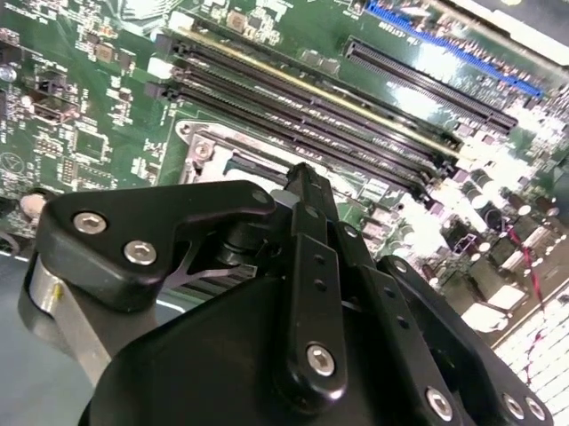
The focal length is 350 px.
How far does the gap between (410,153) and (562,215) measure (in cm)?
9.5

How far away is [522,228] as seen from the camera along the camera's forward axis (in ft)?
0.66

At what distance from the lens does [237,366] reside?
0.212 ft

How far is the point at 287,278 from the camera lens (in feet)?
0.29

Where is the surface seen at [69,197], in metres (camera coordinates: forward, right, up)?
(0.077, -0.047, 0.003)

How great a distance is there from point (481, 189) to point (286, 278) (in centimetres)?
15.0

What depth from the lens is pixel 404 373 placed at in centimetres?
7.0

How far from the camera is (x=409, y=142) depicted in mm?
181

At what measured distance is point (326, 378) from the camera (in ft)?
0.20

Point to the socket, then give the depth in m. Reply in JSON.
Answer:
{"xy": [209, 151], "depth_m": 0.182}

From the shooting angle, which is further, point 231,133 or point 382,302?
point 231,133

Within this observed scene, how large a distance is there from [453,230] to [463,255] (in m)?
0.02

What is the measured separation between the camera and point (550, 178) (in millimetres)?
192

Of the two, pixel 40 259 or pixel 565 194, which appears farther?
pixel 565 194

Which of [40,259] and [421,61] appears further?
[421,61]

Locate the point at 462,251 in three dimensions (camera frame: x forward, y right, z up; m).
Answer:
(0.206, 0.106, -0.024)

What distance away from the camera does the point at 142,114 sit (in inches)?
7.09

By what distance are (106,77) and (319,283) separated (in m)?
0.15
